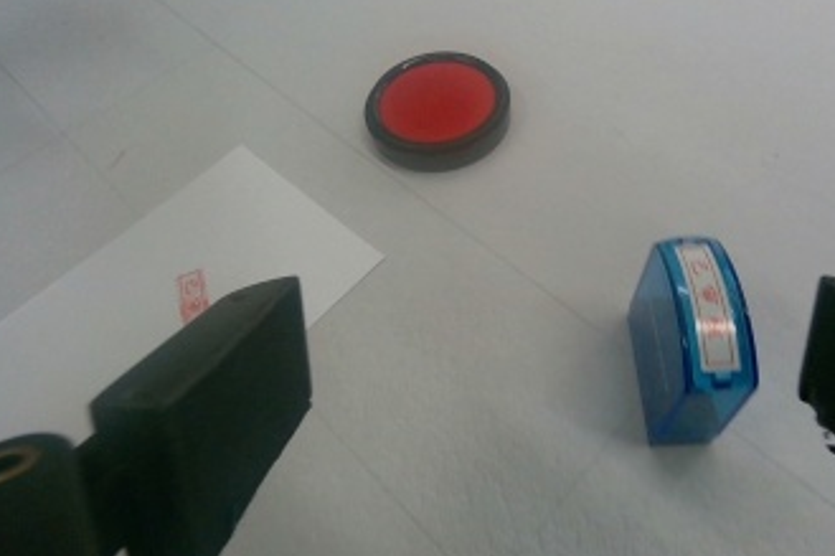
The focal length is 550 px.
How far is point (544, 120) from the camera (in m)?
0.265
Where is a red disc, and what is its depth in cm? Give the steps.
Location: (435, 105)
Edges: (382, 116), (493, 88)
Apparent size = sqrt((493 - 382)**2 + (116 - 88)**2) = 114 px
Real size ~ 5.4 cm
Distance = focal length * real size / apparent size = 550 * 5.4 / 114 = 26.1 cm
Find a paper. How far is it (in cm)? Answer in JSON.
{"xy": [242, 232], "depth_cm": 24.3}
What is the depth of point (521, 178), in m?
0.247
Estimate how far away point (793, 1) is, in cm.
29.8
